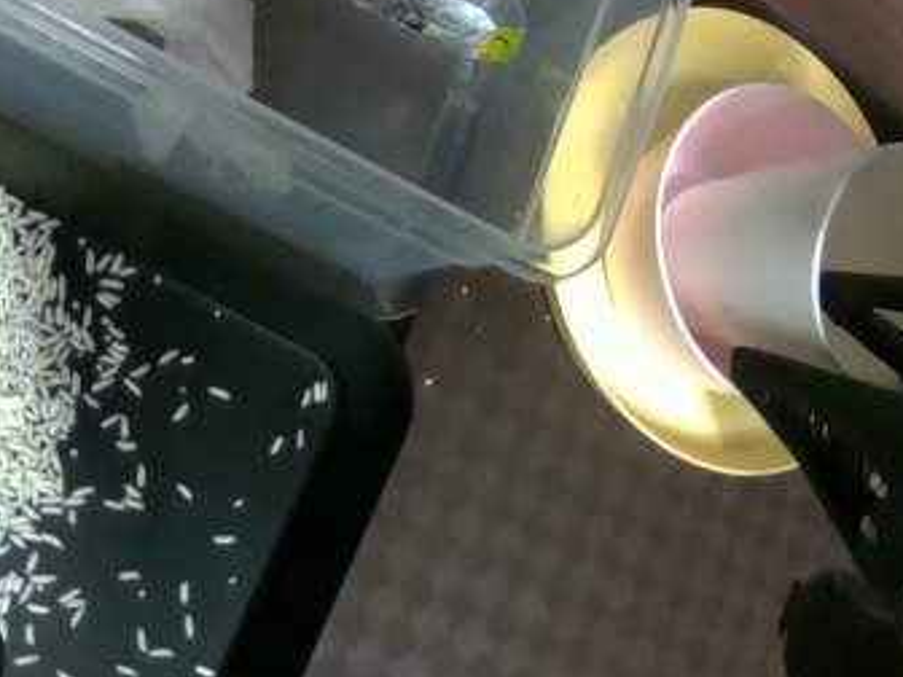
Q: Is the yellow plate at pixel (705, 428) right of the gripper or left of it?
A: For the yellow plate at pixel (705, 428), it's right.
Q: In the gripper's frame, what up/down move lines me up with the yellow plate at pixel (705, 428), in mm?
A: In the end effector's frame, the vertical correction needed to align with the yellow plate at pixel (705, 428) is 116 millimetres down.
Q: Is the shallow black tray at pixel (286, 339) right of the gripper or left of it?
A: For the shallow black tray at pixel (286, 339), it's left.
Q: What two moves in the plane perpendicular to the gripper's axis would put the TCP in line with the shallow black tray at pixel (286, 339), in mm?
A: The in-plane displacement from the gripper axis to the shallow black tray at pixel (286, 339) amounts to 32 millimetres left and 61 millimetres down.
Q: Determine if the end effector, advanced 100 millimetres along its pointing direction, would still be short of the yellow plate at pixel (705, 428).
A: Yep
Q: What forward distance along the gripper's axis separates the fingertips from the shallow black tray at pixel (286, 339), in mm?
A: Estimated 183 millimetres.
